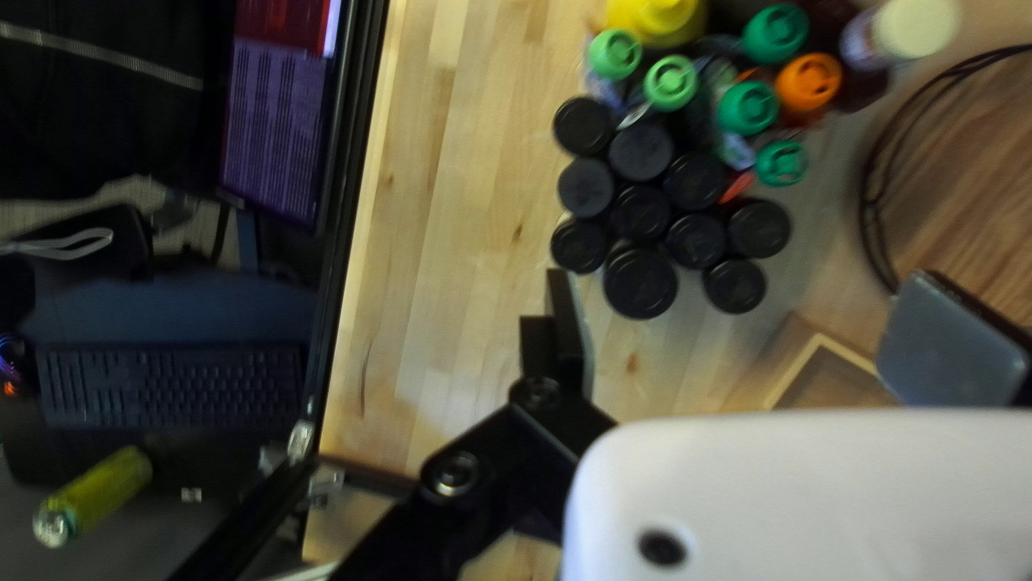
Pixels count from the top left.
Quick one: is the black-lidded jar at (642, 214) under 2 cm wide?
No
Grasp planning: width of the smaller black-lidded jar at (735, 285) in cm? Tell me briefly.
4.4 cm
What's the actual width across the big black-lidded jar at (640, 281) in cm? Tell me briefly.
I'd say 5.5 cm.
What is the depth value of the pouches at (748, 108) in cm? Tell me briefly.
About 35.1 cm from the camera.
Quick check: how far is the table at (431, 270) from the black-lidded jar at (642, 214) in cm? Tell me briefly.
Looks like 23.3 cm.
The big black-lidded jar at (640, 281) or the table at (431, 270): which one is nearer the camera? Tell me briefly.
The big black-lidded jar, I think.
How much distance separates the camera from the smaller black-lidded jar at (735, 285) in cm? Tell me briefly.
Estimated at 42.5 cm.
